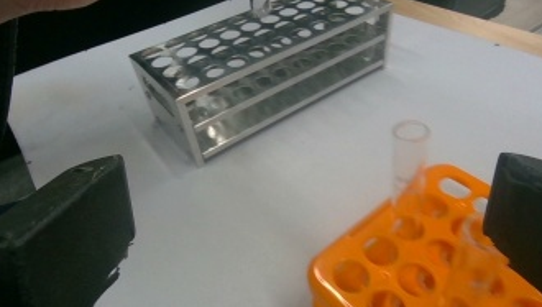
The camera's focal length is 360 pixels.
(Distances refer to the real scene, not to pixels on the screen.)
- the spot at column 521, row 229 to the spot at column 196, row 92 straight line: 24 cm
- estimated depth of the spot at column 360, row 96: 37 cm
- the spot at column 196, row 92 z-depth: 28 cm
- the spot at column 521, row 229 depth value: 7 cm
- the spot at column 422, row 23 distance to camera: 48 cm
- distance camera to the spot at column 261, row 110: 34 cm
